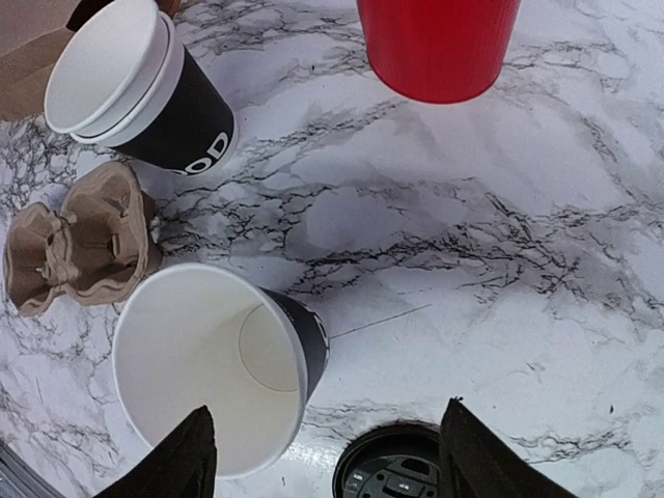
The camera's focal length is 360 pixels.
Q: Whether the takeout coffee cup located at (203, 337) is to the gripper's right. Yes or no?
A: no
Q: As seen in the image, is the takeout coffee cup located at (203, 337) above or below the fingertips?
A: above
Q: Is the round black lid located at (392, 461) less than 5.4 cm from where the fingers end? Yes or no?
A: no
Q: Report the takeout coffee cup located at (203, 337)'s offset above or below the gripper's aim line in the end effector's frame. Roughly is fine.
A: down: 3 cm
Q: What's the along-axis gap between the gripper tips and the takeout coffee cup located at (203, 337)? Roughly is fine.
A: 8 cm
